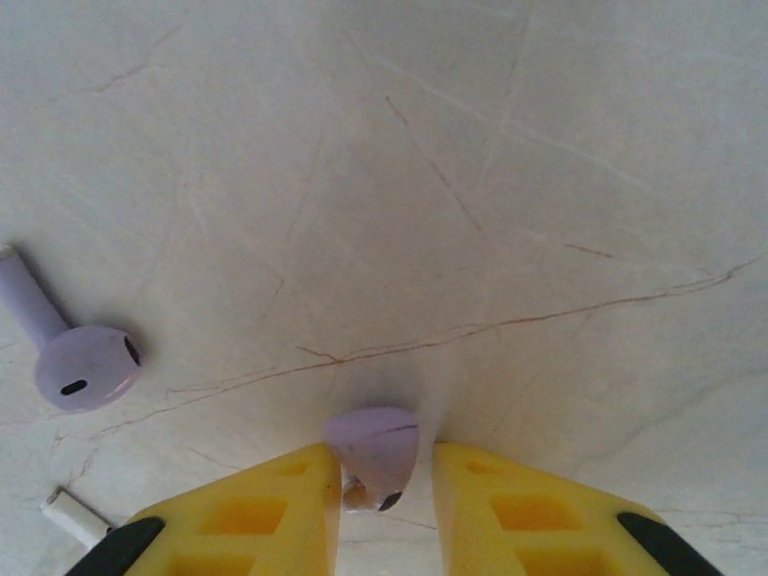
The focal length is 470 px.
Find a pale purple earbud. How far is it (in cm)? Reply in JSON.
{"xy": [375, 450], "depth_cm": 8.4}
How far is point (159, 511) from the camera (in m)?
0.065
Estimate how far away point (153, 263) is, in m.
0.079
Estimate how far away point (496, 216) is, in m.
0.065
